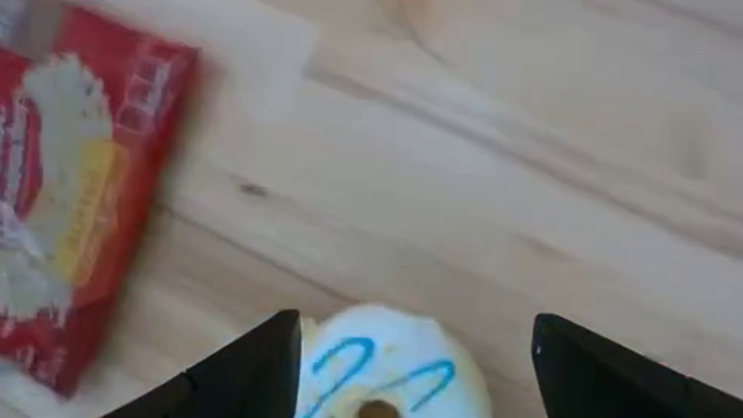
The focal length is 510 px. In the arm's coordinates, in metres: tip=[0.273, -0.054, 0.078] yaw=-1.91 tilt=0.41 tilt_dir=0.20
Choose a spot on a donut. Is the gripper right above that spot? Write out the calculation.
Donut: at (380, 415)
Where the gripper would land: (449, 291)
Offset right in the image ≈ -0.024 m
Offset up in the image ≈ -0.044 m
Image right, in the arm's axes = (cos(yaw), sin(yaw)) = (cos(-1.91), sin(-1.91)) = (-0.333, -0.943)
Image up, in the arm's axes = (-sin(yaw), cos(yaw)) = (0.943, -0.333)
Move = offset right × image right + offset up × image up = -0.024 × (-0.333, -0.943) + (-0.044) × (0.943, -0.333) = (-0.033, 0.037) m
Goal = tip + move = (0.273, -0.054) + (-0.033, 0.037) = (0.240, -0.017) m
Distance to move = √((-0.033)² + 0.037²) = 0.050 m
Lined up (within 0.02 m)? 0.050 ≥ 0.02, so no
